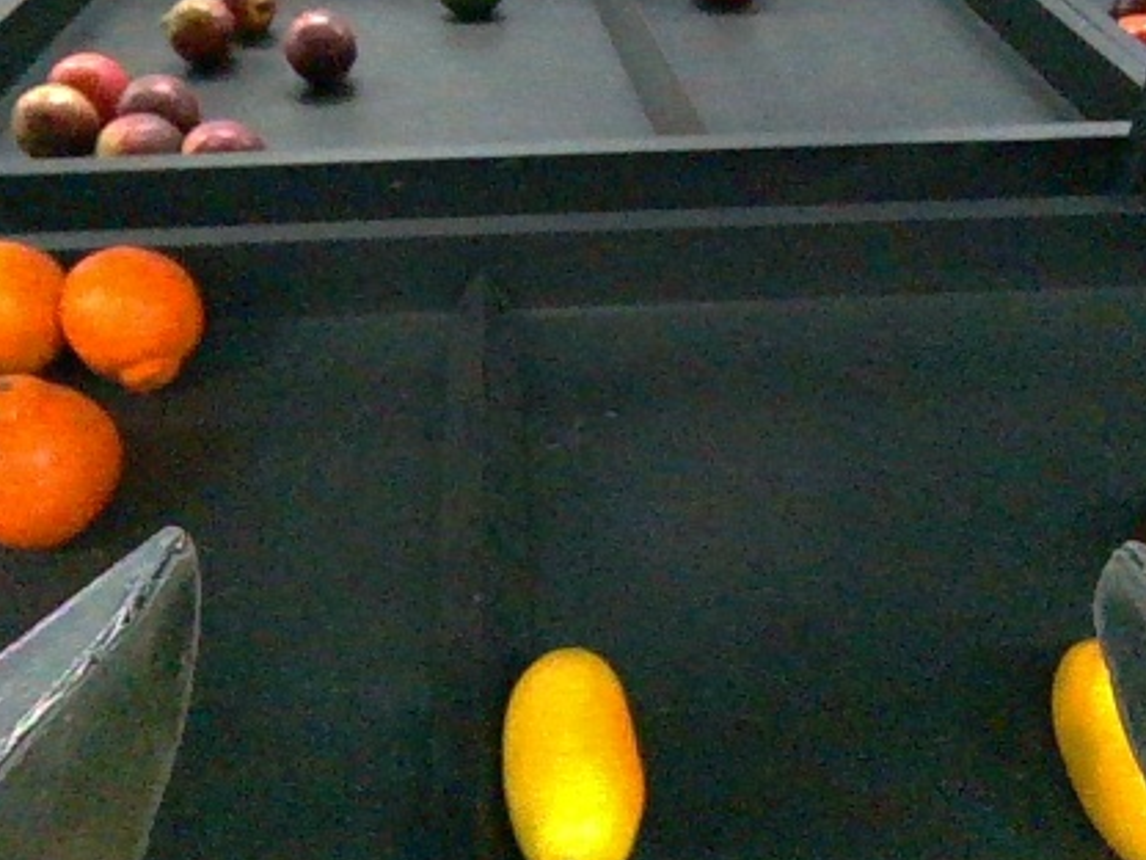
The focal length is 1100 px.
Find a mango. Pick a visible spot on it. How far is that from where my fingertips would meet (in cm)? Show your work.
Where the fingertips would meet: at (642, 576), depth ≈ 10.0 cm
Mango: at (571, 764), depth ≈ 46.9 cm
Ahead = object depth − fingertip depth = 46.9 − 10.0 = 36.9 cm
Right of the fingertips ≈ -0.1 cm
Down from the fingertips ≈ 16.4 cm
Distance = √(ahead² + right² + down²) = √(36.9² + (-0.1)² + 16.4²) = 40.4 cm
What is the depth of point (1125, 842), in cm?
46.7
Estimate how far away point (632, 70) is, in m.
1.217
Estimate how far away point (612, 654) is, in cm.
59.0
